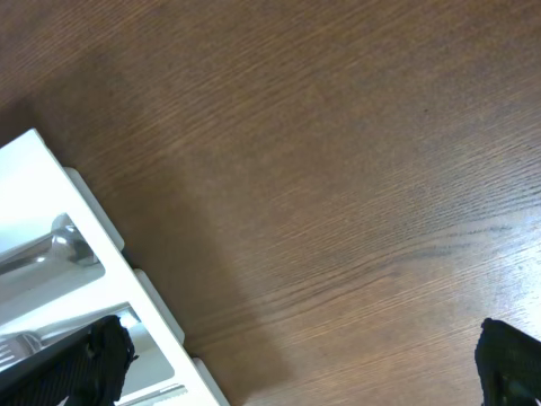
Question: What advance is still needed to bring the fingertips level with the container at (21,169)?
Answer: In the pointing direction, the distance still to close between the jaws and the container at (21,169) is 7.9 in.

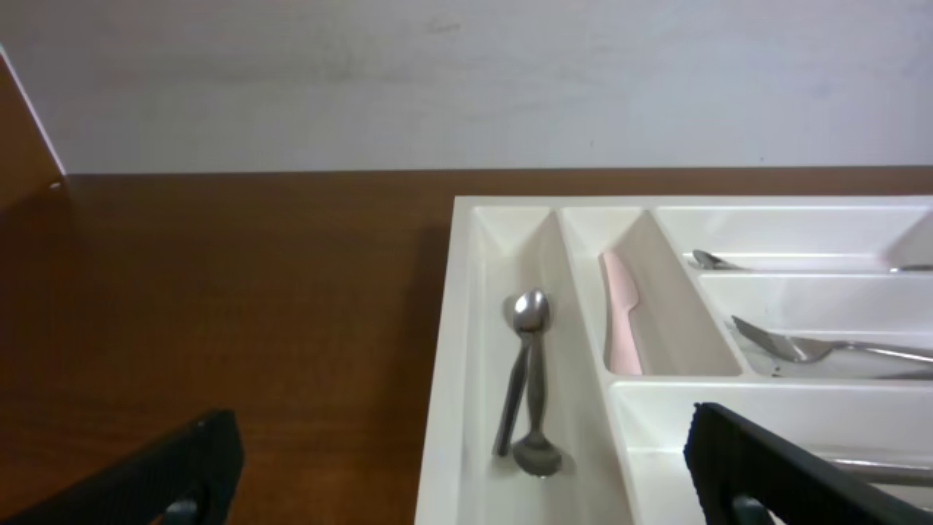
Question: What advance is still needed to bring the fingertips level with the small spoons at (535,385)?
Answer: In the pointing direction, the distance still to close between the jaws and the small spoons at (535,385) is 6.9 in.

